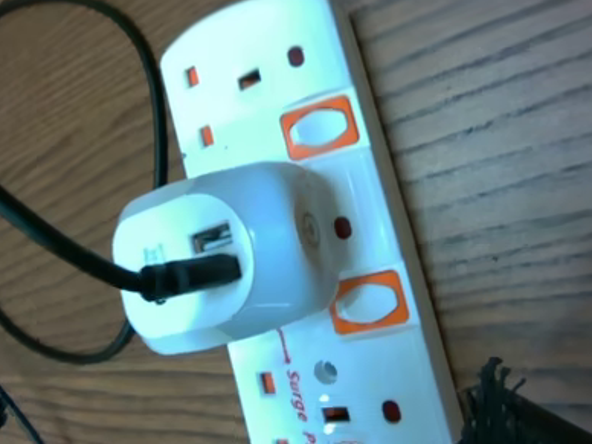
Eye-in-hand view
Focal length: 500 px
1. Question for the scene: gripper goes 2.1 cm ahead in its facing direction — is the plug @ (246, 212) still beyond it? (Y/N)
Y
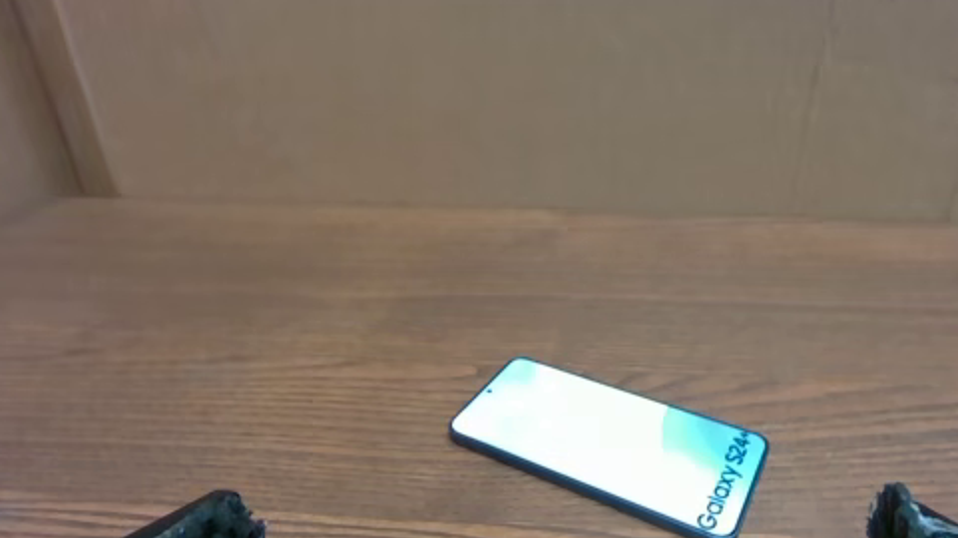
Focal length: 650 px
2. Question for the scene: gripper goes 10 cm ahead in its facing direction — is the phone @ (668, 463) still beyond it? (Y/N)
Y
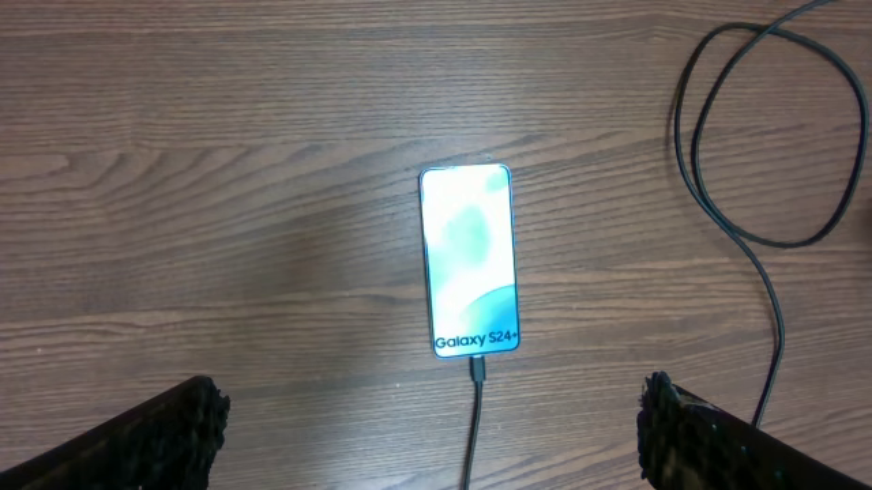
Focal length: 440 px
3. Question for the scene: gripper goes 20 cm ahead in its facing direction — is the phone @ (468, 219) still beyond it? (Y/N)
Y
